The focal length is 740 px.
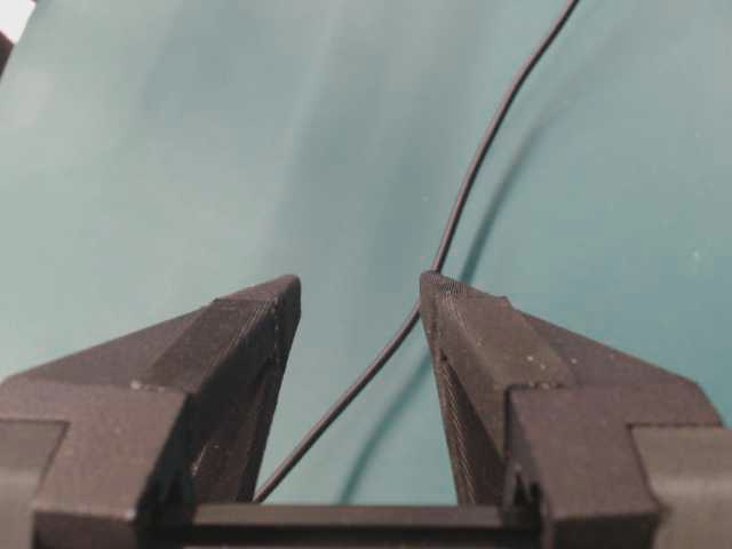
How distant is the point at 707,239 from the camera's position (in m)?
0.244

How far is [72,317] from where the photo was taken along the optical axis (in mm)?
285

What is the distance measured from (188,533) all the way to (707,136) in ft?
0.799

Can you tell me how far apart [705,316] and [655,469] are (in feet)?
0.588

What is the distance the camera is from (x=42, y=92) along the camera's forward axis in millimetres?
341

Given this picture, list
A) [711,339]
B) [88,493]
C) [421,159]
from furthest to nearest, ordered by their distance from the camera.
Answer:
[421,159], [711,339], [88,493]

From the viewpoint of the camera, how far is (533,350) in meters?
0.099

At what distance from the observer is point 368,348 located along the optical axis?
252 millimetres

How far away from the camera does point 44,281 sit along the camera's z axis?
0.970 ft

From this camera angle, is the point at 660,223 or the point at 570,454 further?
the point at 660,223

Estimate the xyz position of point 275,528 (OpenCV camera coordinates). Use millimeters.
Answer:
(-9, 25, 75)

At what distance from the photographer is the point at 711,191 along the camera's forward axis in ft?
0.823

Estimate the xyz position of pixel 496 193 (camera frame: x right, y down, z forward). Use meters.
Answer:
(0.049, -0.033, 0.268)

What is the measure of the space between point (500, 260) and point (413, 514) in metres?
0.188

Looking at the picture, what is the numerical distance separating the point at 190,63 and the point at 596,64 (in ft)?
0.562

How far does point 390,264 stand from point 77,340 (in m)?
0.122

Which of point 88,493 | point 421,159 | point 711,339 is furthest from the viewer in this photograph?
point 421,159

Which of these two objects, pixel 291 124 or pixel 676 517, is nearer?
pixel 676 517

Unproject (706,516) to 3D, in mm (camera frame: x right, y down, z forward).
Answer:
(32, 21, 69)

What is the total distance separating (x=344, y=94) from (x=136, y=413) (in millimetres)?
241

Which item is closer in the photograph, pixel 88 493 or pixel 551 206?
pixel 88 493

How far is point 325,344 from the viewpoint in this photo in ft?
0.842

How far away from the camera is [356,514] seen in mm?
76
